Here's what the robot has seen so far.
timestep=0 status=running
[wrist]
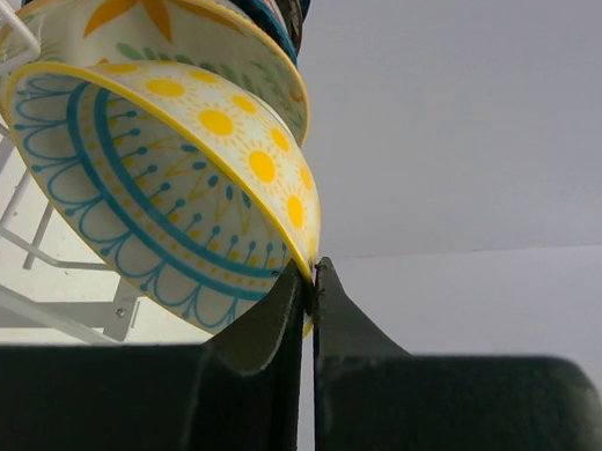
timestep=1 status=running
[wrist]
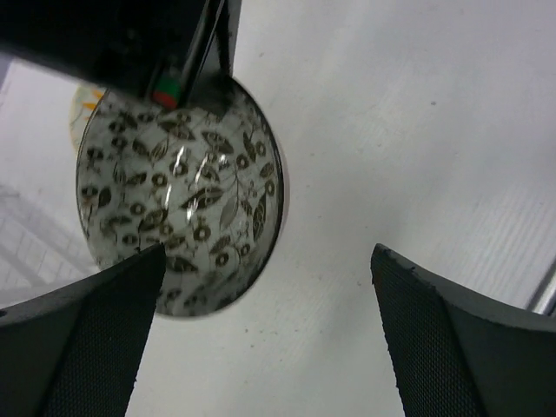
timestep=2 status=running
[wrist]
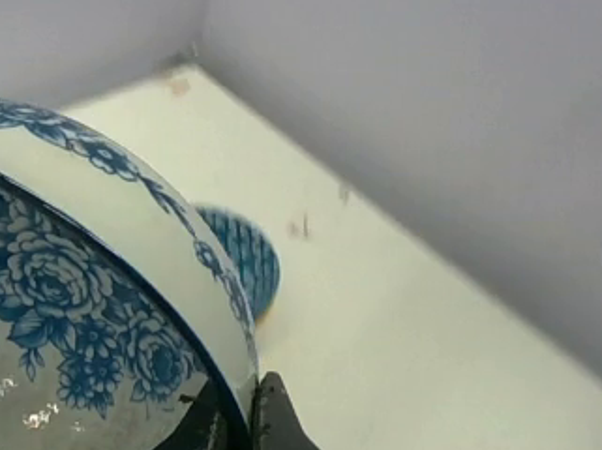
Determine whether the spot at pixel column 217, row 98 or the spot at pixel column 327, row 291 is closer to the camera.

The spot at pixel column 327, row 291.

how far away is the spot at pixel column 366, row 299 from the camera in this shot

That's 65.8 cm.

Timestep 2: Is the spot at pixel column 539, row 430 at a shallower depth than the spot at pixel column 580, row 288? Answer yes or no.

Yes.

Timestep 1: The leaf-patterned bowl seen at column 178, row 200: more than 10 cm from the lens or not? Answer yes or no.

Yes.

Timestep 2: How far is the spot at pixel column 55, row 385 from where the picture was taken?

Roughly 18.1 cm.

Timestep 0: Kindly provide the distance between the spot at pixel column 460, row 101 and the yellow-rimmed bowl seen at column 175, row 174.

About 49.1 cm, straight-line.

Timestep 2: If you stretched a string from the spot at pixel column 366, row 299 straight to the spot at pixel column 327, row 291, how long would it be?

Best guess: 3.7 cm.

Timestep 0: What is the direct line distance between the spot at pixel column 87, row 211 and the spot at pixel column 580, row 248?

roughly 96.3 cm

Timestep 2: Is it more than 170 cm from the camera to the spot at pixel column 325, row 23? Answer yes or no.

No.

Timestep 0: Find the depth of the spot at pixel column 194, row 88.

I'd say 12.5 cm.

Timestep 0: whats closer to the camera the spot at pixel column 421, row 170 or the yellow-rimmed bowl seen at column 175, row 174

The yellow-rimmed bowl seen at column 175, row 174 is closer.

